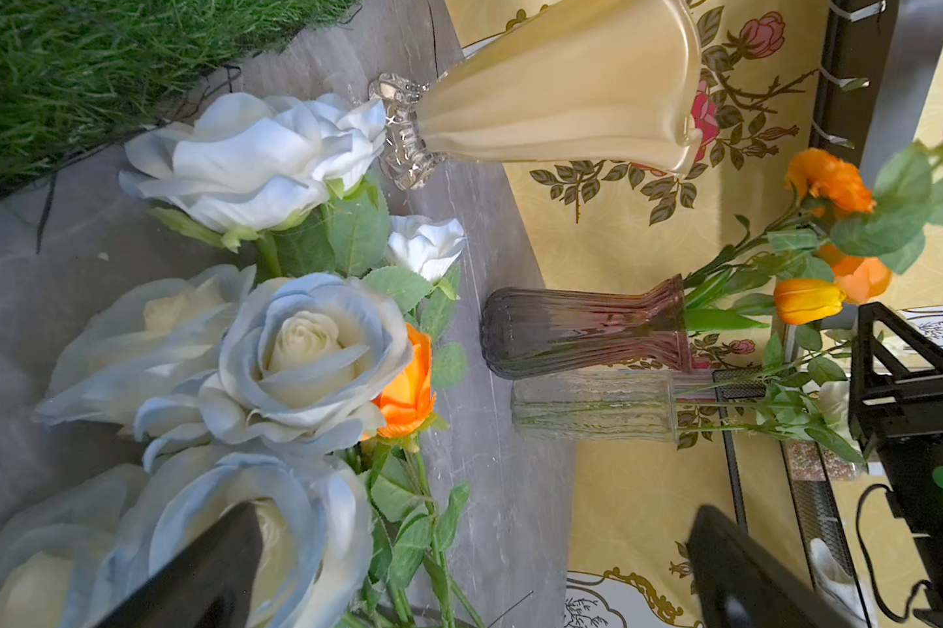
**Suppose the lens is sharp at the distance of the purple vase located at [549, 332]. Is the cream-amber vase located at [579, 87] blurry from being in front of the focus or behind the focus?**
In front of the focus

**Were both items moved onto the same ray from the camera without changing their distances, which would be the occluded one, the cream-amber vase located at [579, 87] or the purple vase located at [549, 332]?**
The purple vase

